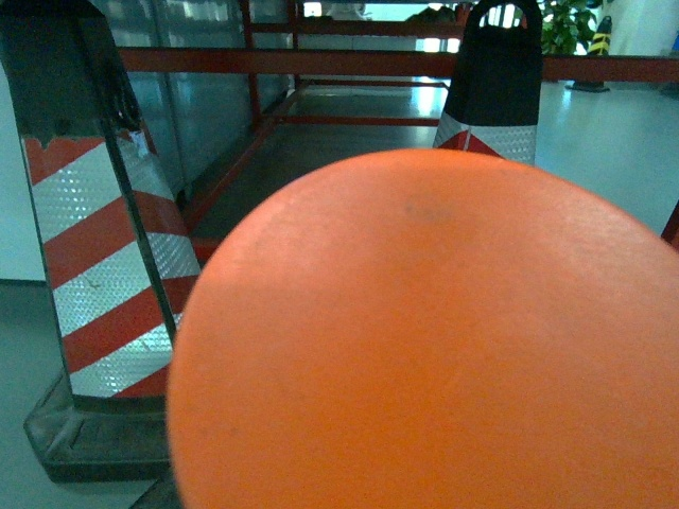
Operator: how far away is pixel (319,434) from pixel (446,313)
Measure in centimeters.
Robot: 2.7 centimeters
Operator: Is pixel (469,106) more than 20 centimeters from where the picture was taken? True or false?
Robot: true
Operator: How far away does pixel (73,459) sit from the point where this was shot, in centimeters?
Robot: 64.9 centimeters
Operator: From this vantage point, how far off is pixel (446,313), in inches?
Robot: 2.7 inches
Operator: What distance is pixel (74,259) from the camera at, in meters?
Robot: 0.570 meters
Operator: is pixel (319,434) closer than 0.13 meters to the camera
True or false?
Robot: true
